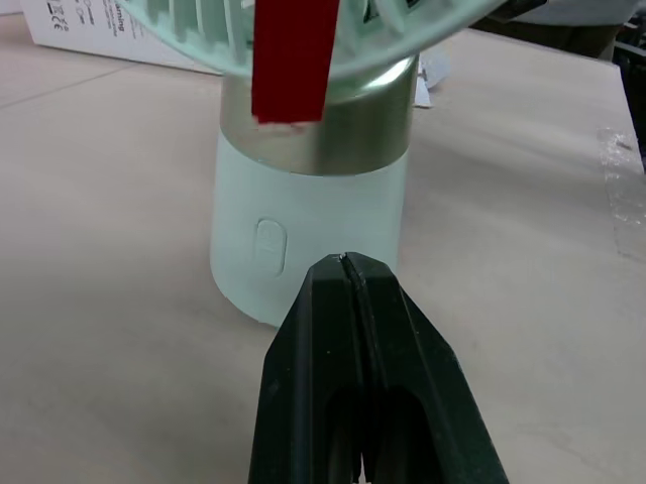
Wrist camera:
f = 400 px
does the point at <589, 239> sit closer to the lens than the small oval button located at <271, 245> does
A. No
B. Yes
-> A. No
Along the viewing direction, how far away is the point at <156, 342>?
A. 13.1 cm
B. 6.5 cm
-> A. 13.1 cm
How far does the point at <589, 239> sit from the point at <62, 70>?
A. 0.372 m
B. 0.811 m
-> A. 0.372 m
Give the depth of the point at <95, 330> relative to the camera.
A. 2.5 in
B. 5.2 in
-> B. 5.2 in
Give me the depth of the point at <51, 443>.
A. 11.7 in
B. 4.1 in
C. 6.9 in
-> B. 4.1 in
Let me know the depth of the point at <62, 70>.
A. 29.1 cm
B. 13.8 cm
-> A. 29.1 cm
